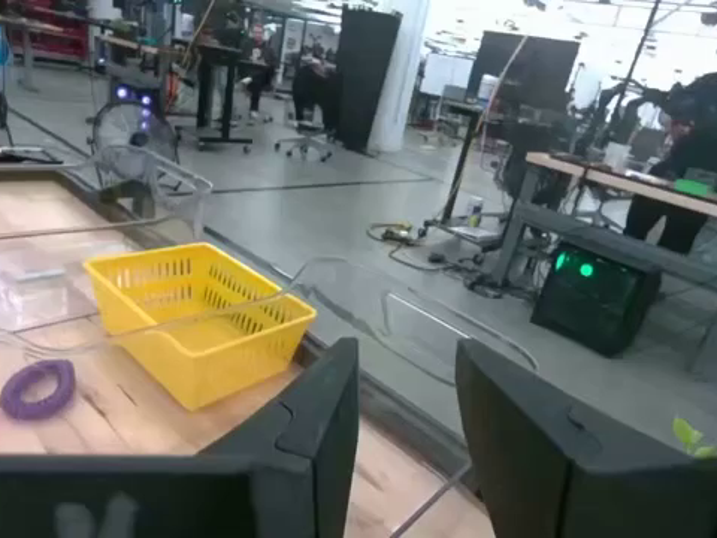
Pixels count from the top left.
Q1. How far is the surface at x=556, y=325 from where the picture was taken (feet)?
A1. Around 8 ft.

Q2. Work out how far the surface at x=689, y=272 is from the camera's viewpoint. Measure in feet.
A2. Depth: 7 ft.

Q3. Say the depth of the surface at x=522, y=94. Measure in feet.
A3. The depth is 9 ft.

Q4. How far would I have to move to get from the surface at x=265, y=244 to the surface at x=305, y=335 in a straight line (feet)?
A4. approx 9 ft

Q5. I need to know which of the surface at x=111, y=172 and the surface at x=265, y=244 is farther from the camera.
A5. The surface at x=265, y=244 is further away.

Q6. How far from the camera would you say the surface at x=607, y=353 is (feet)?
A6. Estimated at 8 ft.

